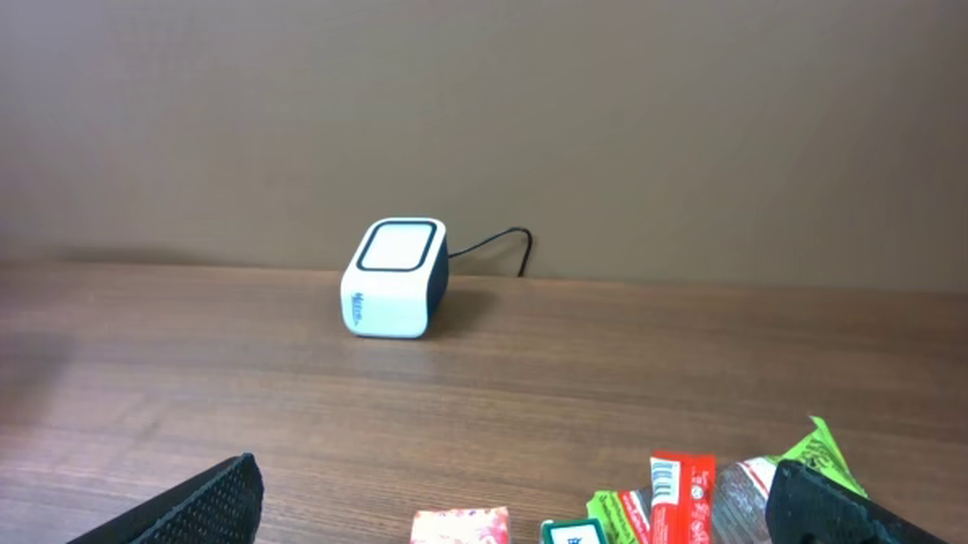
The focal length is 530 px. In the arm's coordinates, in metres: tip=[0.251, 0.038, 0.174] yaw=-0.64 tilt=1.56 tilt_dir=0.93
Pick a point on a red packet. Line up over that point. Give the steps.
Red packet: at (679, 471)
Where the gripper would land: below the image
Gap right in the image ≈ 0.080 m
Gap up in the image ≈ 0.137 m
Image right, in the arm's axes = (cos(yaw), sin(yaw)) = (cos(-0.64), sin(-0.64)) = (0.802, -0.597)
Image up, in the arm's axes = (-sin(yaw), cos(yaw)) = (0.597, 0.802)
Move = gap right × image right + gap up × image up = 0.080 × (0.802, -0.597) + 0.137 × (0.597, 0.802) = (0.146, 0.062) m
Goal = tip + move = (0.251, 0.038) + (0.146, 0.062) = (0.397, 0.100) m
Distance to move = √(0.146² + 0.062²) = 0.159 m
Lined up before moving (within 0.02 m)? 0.159 ≥ 0.02, so no
